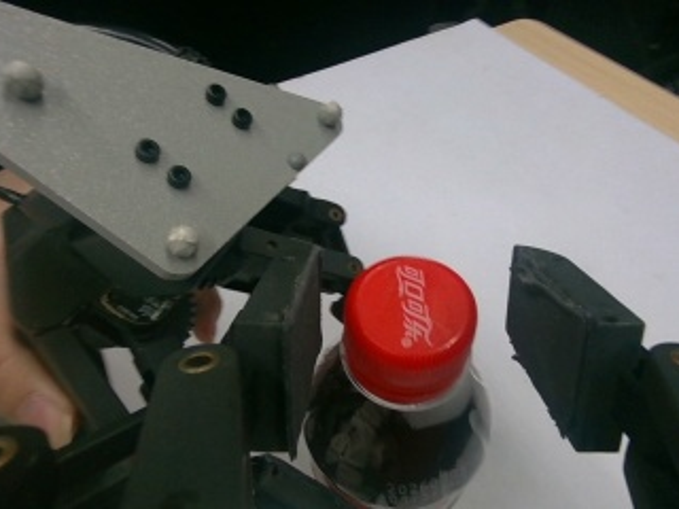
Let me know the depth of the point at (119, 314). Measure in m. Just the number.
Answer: 0.108
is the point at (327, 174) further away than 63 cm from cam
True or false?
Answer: false
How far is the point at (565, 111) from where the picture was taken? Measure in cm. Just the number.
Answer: 43.6
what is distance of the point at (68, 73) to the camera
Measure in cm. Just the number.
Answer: 7.3
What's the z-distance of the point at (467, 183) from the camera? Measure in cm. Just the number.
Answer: 38.3
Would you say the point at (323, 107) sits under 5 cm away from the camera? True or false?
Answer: false
